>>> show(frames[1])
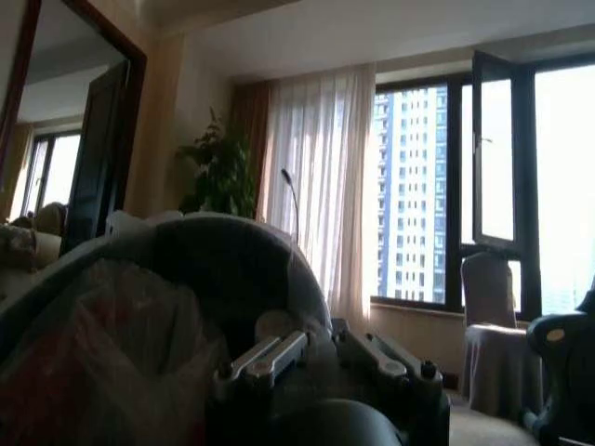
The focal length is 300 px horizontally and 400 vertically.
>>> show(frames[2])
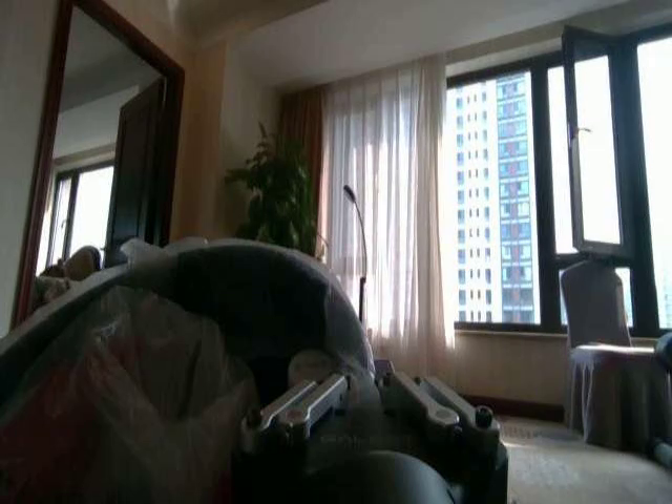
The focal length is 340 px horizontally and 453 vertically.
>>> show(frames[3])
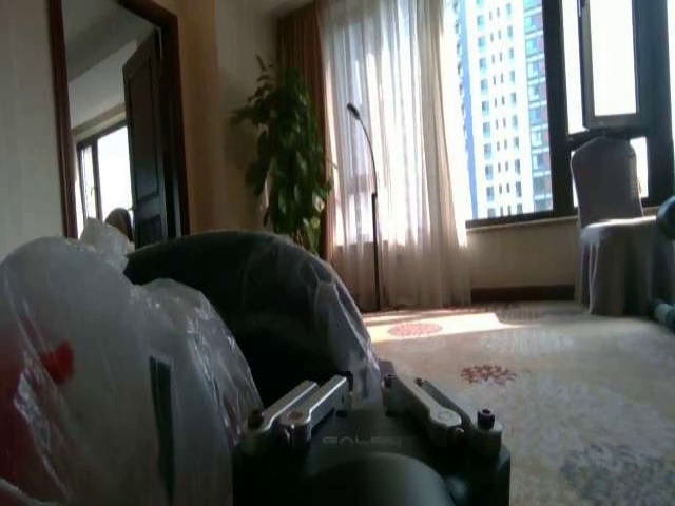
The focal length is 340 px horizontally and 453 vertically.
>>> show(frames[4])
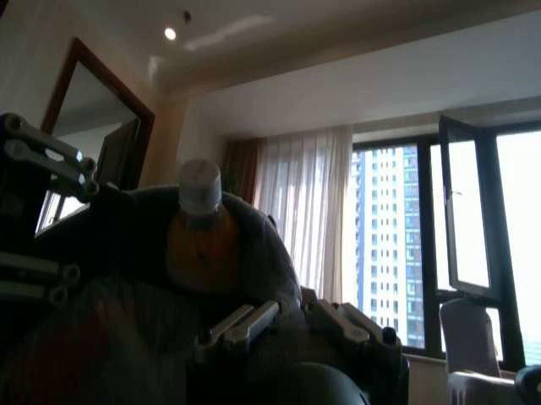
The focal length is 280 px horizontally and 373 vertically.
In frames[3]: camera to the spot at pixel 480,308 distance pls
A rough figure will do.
2.6 m
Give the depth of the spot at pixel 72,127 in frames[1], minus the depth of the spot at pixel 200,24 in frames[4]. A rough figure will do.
0.8 m
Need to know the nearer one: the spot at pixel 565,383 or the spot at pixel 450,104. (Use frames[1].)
the spot at pixel 565,383
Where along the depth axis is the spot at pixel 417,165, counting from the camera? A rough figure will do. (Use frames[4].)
3.1 m
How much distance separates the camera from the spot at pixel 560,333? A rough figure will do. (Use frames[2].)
2.6 m
